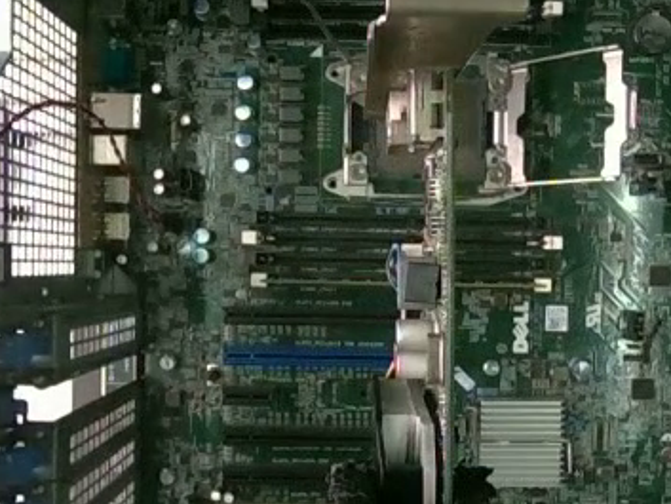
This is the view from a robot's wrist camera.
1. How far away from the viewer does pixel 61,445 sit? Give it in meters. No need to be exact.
0.29
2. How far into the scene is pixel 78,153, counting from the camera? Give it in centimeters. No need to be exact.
35
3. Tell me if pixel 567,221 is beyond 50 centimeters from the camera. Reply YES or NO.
NO
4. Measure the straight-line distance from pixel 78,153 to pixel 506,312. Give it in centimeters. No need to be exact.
22
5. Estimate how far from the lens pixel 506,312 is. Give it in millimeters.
378
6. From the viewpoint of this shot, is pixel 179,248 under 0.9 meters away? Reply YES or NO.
YES
